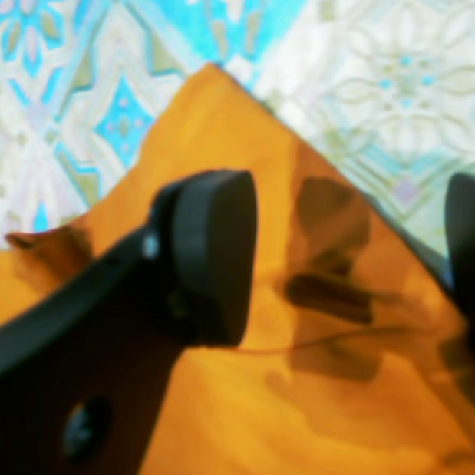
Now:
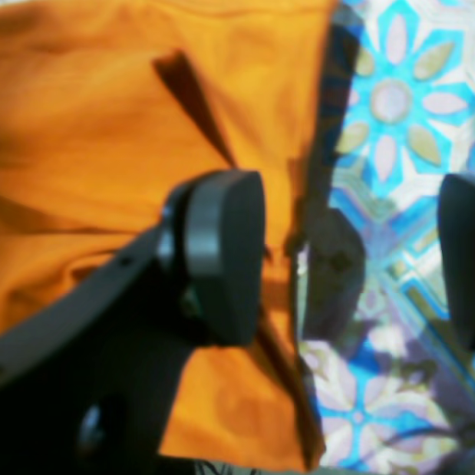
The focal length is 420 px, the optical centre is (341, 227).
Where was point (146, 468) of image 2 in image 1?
on the gripper
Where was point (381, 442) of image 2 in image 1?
out of view
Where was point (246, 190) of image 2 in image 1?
on the gripper
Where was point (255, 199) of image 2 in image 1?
on the gripper
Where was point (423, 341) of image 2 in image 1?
out of view
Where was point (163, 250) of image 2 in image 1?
on the gripper
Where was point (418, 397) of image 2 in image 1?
out of view
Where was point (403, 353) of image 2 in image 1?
out of view
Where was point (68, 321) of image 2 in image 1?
on the gripper
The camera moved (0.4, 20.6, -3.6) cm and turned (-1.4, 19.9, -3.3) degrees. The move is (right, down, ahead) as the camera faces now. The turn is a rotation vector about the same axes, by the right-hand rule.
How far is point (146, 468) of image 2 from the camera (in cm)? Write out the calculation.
Same point in image 1: it moves with the camera, so can't triangulate
Depth ≈ 7.8 cm
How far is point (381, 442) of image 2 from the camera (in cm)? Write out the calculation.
Same point in image 1: out of view, so can't triangulate
Depth ≈ 18.0 cm
